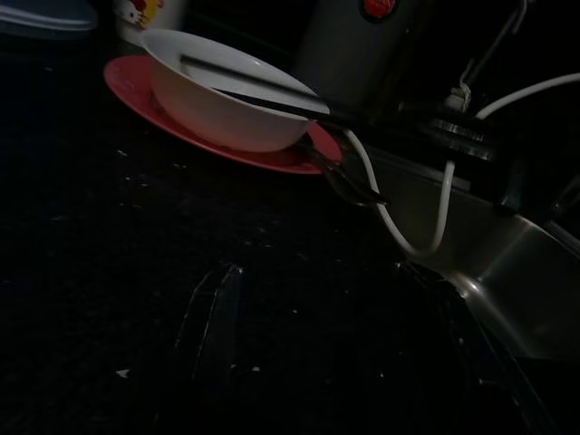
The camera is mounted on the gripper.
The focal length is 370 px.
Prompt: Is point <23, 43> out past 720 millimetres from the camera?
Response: no

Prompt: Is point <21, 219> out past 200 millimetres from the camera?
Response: no

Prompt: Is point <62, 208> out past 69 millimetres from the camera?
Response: yes

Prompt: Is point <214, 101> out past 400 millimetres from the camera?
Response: no

